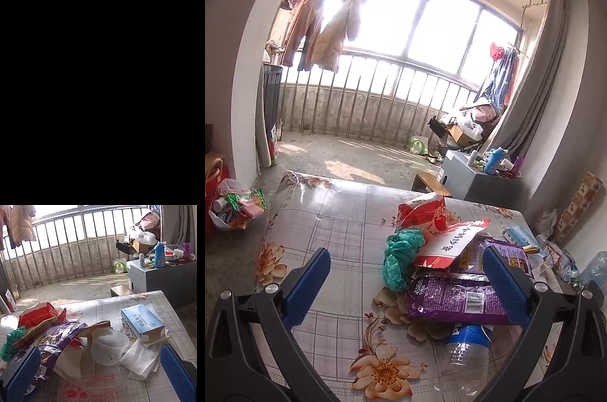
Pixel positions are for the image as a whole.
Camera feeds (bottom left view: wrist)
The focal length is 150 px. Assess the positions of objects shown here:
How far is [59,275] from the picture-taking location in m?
2.46

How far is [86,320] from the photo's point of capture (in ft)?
1.60

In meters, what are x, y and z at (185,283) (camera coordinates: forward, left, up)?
(1.154, -0.742, 0.175)

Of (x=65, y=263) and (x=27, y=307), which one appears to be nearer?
(x=27, y=307)

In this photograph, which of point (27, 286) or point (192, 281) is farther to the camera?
point (27, 286)

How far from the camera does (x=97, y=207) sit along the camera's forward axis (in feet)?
6.79

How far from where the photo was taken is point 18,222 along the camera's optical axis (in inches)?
56.57

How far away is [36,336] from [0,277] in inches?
64.41

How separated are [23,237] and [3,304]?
0.82m

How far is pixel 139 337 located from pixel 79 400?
0.20m

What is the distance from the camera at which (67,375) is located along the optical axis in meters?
0.28

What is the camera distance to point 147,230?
4.856 ft

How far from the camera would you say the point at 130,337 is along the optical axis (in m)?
0.39

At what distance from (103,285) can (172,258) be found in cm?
104.5

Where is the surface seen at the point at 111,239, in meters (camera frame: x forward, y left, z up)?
(2.250, -0.205, 1.007)

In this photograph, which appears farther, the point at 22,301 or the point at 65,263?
the point at 65,263

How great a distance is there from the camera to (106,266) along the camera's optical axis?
2459mm
